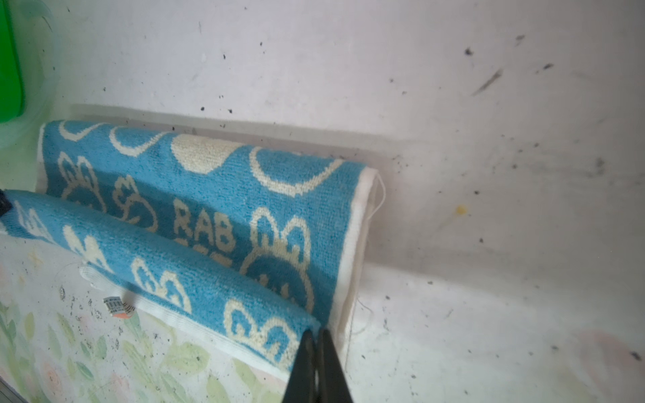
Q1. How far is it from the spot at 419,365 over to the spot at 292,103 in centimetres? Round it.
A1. About 15 centimetres, straight-line.

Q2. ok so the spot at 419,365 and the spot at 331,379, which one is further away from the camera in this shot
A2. I'd go with the spot at 419,365.

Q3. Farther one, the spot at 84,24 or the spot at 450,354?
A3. The spot at 84,24 is more distant.

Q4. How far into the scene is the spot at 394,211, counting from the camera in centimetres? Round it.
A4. It's roughly 11 centimetres from the lens.

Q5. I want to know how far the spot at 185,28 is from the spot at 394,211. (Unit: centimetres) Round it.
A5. 16 centimetres or so.

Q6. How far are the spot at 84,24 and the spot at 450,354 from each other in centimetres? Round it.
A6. Roughly 32 centimetres.

